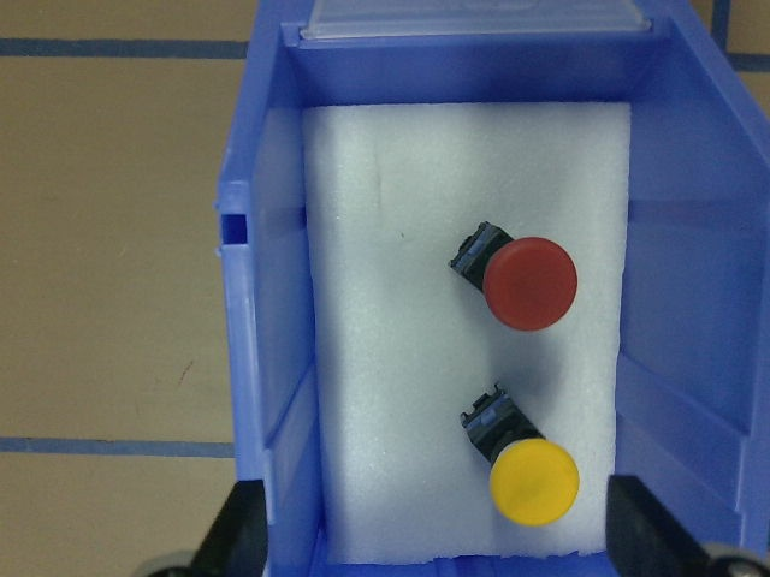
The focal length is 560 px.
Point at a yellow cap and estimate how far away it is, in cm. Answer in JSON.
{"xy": [535, 477], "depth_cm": 23.6}
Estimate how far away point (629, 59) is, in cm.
26.6
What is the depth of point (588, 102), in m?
0.292
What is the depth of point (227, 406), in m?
0.344
